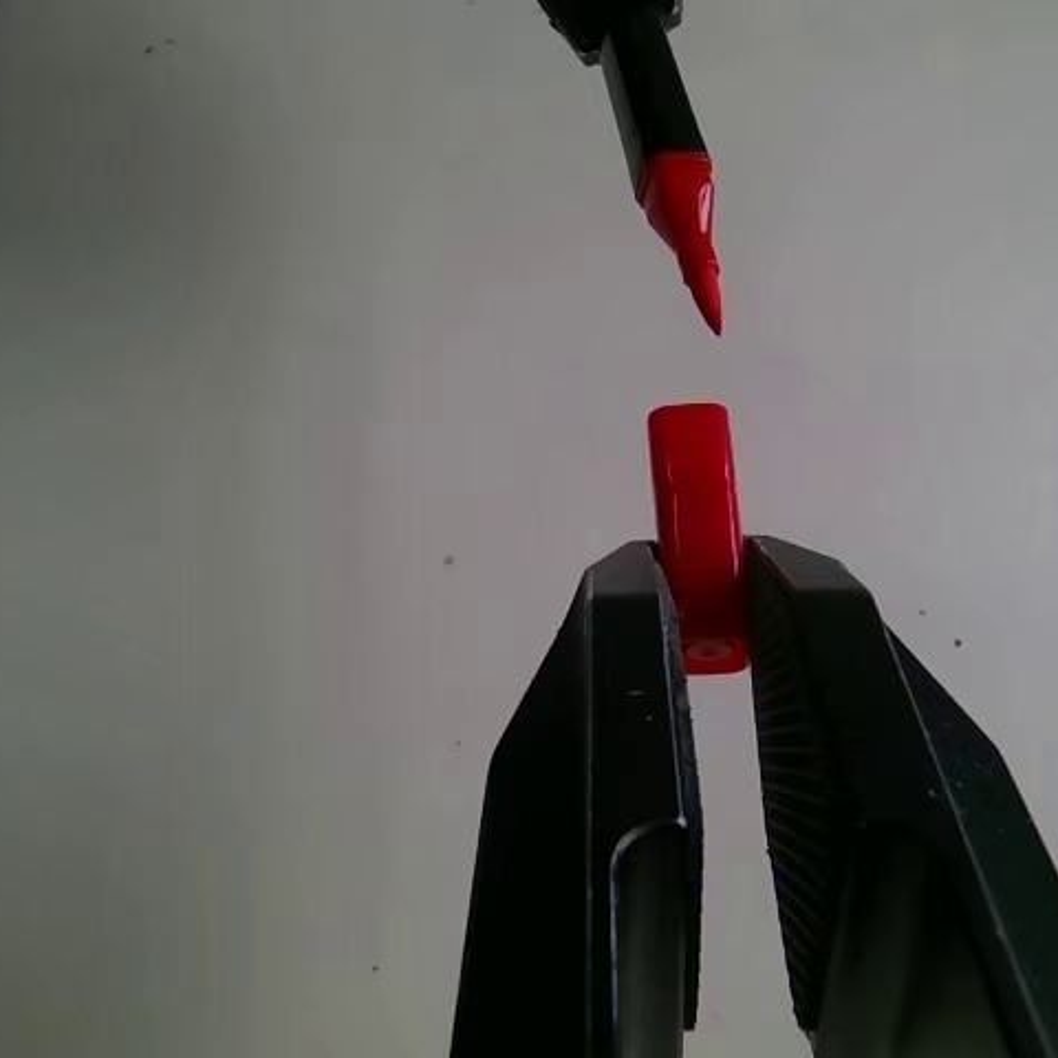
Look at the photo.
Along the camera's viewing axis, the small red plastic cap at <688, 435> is 102 millimeters out.
